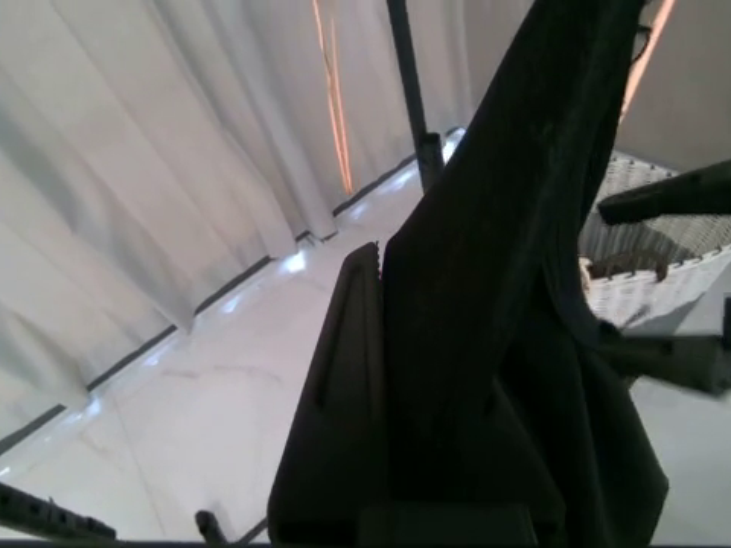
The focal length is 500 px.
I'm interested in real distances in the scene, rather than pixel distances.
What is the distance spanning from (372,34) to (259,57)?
390 mm

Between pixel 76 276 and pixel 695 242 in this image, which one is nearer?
pixel 695 242

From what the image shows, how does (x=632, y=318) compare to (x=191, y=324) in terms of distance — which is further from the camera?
(x=191, y=324)

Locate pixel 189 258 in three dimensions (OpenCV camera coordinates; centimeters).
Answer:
(-55.1, -4.9, 151.3)

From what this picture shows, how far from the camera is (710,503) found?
0.972 meters

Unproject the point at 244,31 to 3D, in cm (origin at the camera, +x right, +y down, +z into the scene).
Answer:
(-29.9, -59.8, 119.4)

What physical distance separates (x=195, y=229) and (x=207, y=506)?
782 mm

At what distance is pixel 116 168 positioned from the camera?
1244 mm

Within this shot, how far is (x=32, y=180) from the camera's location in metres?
1.122

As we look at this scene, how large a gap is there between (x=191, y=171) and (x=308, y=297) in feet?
1.675

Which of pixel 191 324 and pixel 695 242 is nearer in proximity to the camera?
pixel 695 242

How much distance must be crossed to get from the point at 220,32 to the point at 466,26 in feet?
2.819

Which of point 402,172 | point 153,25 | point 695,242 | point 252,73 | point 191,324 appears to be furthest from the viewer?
point 402,172

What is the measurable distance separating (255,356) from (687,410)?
42.65 inches

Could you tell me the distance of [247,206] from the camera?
4.992ft

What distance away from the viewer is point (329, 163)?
1606 mm

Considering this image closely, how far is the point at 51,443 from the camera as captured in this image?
1415 millimetres

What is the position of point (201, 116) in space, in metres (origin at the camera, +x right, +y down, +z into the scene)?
(-0.436, -0.419, 1.287)

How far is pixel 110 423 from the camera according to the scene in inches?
55.45

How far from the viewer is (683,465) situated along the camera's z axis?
3.352 feet

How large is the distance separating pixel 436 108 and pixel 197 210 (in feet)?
2.915

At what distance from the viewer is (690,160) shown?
145.5 centimetres

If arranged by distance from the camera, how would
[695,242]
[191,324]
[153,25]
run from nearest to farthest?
[695,242] < [153,25] < [191,324]
